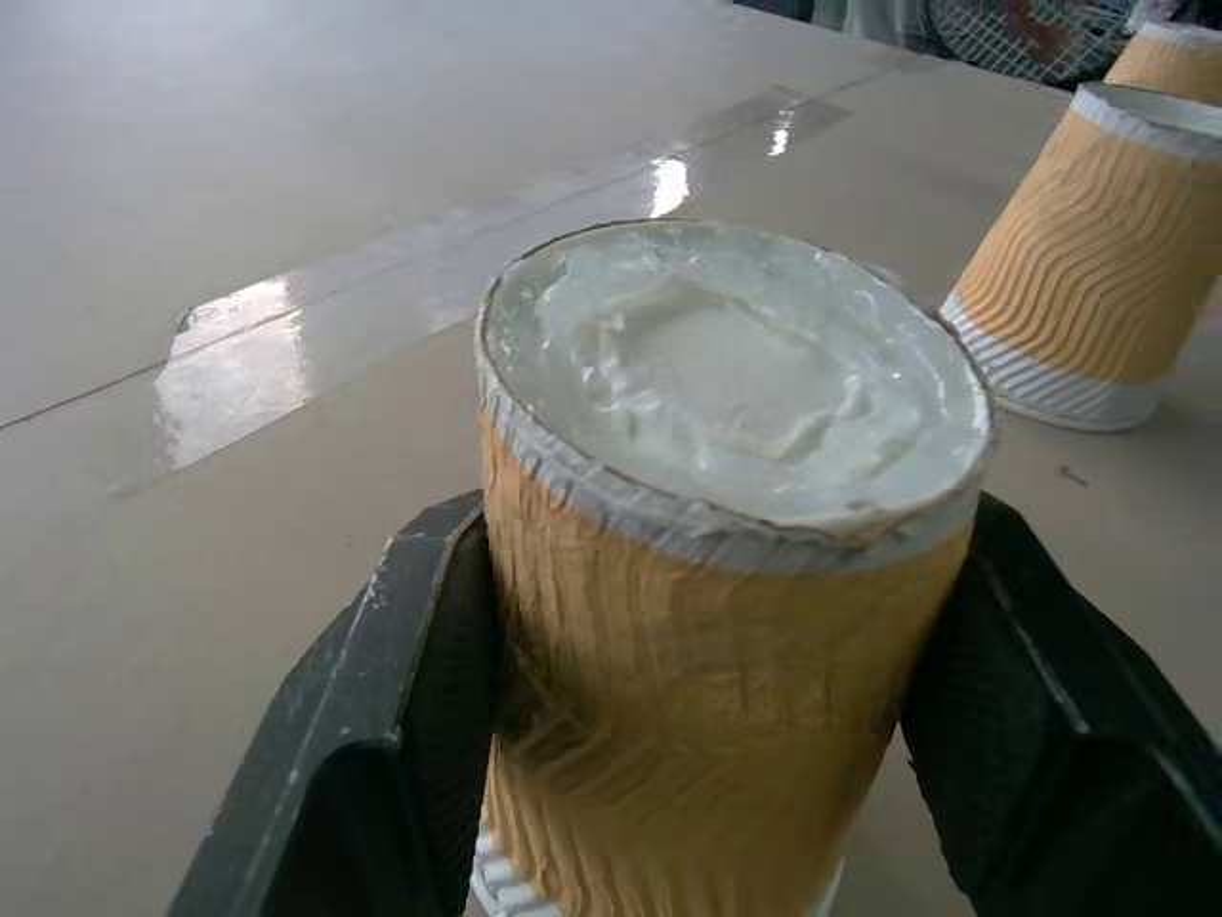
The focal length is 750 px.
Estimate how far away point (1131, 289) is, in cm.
20.5
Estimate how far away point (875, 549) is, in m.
0.061
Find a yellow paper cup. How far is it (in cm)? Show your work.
Position in the image: (1075, 304)
Opposite edges: (1024, 412), (1169, 96)
Span in the image = √((1169 − 1024)² + (412 − 96)²) = 348 px
Real span ≈ 9.6 cm
Depth = focal length × real span / span in the image = 750 × 9.6 / 348 = 20.7 cm
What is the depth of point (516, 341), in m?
0.075
